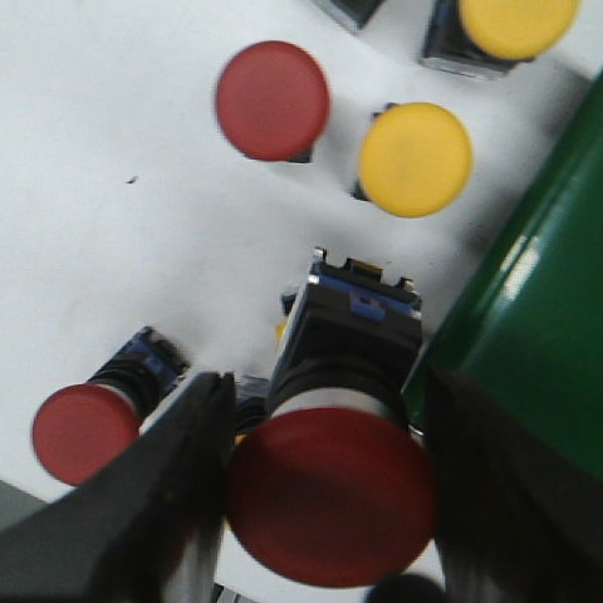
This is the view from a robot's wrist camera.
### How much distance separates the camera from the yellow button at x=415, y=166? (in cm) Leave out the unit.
20.5

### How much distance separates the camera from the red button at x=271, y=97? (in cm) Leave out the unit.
20.2

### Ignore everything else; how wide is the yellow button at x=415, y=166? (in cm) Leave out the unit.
3.6

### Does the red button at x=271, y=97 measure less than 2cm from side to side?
No

